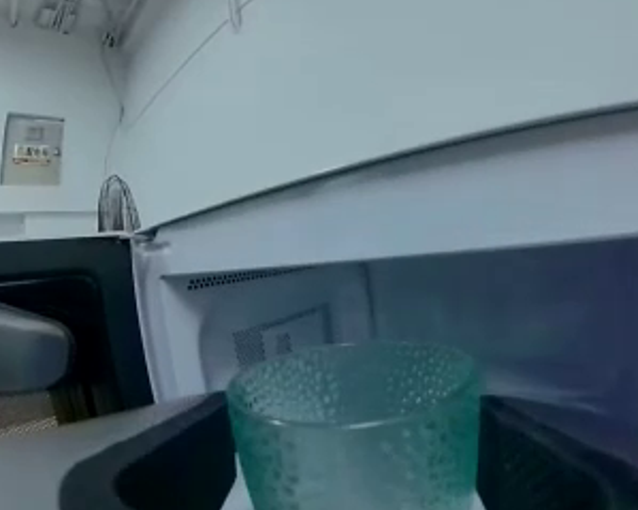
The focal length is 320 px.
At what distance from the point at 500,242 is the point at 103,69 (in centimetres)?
310.4

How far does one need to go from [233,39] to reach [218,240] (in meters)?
1.400

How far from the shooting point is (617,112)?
0.169ft

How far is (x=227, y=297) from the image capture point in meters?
0.241

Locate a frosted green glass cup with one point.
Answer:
(361, 498)

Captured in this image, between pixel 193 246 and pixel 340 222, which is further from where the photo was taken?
pixel 193 246

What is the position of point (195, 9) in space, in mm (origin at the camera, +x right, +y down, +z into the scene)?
(-691, -1279, 1405)

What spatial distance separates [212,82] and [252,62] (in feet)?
0.986

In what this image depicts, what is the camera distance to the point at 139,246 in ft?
0.643

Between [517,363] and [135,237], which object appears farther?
[517,363]

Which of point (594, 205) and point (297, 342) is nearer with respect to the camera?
point (594, 205)

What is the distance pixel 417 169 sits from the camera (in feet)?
0.281

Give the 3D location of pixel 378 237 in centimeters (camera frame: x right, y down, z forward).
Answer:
(1.8, -0.5, 9.7)

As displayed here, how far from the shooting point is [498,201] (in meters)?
0.073

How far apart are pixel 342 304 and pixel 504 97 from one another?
0.553 m

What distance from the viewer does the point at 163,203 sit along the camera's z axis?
1.687 m

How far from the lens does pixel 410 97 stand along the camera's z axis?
701 millimetres

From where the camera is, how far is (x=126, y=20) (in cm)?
197.1
